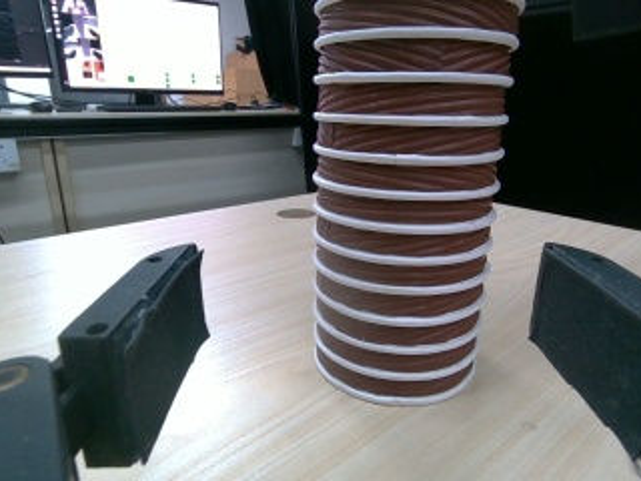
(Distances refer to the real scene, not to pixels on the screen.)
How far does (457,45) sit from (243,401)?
7.02 inches

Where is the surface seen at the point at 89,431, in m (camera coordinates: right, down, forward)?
(-0.035, 0.029, 0.066)

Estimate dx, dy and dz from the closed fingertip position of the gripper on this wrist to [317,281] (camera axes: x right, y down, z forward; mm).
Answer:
(-12, 13, 108)

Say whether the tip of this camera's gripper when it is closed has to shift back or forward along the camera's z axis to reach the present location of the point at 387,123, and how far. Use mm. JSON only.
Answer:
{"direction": "forward", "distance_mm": 51}

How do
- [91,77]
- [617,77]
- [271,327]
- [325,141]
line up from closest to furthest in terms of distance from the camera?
[325,141] → [271,327] → [617,77] → [91,77]

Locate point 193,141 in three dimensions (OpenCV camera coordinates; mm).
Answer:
(-440, -344, 1509)

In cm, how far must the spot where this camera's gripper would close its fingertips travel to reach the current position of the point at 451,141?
8.2

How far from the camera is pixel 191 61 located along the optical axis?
1.75 m

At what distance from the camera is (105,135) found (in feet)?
4.30

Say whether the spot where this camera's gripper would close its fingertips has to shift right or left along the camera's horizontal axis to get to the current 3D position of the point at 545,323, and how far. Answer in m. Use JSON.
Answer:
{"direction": "right", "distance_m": 0.037}

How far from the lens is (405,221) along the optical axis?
177mm

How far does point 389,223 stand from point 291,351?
4.27 inches

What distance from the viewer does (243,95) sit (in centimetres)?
228.2

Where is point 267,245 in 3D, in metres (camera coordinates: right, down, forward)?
(-0.052, 0.005, 0.430)

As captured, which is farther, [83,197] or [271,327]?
[83,197]

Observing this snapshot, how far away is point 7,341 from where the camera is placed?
25.4 cm

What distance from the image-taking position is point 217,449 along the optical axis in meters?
0.18

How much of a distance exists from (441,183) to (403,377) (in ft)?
0.29

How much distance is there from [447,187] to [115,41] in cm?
176.1

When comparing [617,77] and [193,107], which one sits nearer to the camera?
[617,77]

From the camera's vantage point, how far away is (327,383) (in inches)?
8.62

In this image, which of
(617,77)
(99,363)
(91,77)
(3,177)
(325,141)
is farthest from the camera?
(91,77)

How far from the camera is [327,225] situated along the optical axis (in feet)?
0.66

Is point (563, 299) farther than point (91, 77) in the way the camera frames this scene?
No

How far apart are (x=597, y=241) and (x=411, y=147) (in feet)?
1.20

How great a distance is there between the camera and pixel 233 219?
1.710ft

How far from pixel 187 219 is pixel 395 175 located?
15.57 inches
